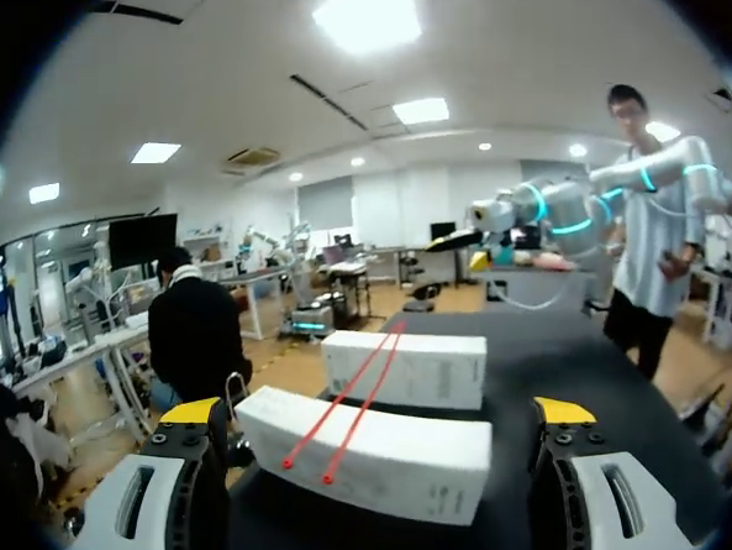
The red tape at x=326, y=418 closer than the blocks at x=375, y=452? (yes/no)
no
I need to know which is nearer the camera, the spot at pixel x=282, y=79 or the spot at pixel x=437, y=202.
the spot at pixel x=282, y=79
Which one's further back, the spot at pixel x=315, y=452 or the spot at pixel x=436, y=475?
the spot at pixel x=315, y=452
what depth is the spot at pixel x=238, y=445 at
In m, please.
1.14 metres
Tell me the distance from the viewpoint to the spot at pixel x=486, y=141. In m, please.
3.53 metres
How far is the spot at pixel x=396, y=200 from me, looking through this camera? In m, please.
5.29 metres
